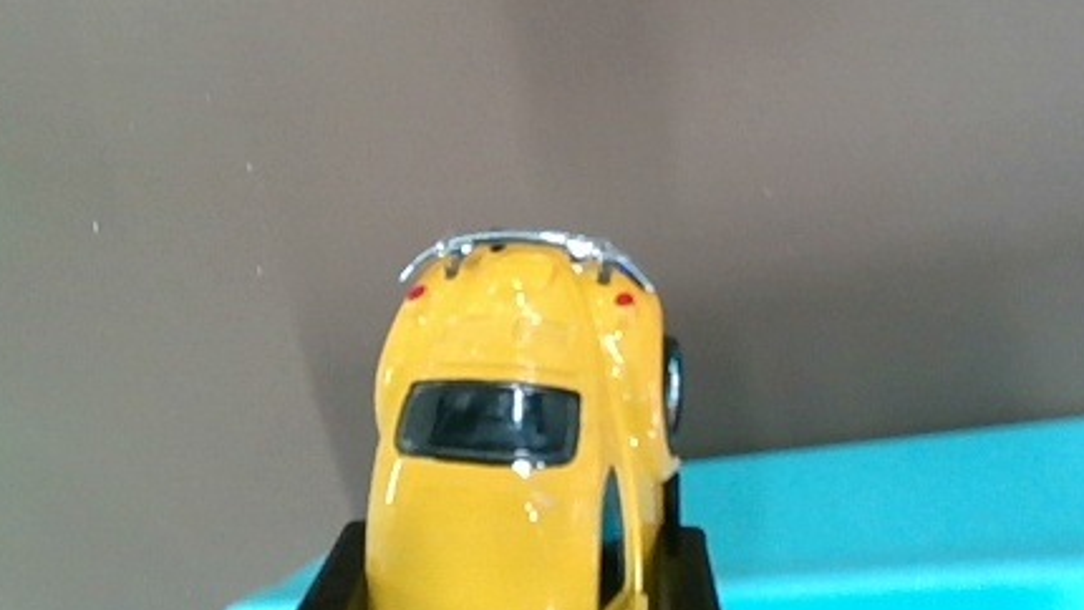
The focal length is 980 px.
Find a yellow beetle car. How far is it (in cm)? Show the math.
Location: (528, 386)
Endpoints: (369, 526), (659, 533)
Apparent size = √((659 - 369)² + (533 - 526)²) = 290 px
Real size ≈ 4.2 cm
Depth = focal length × real size / apparent size = 980 × 4.2 / 290 = 14.2 cm
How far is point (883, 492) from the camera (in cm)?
26.5
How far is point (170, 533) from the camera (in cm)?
45.1
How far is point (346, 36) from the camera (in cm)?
35.9
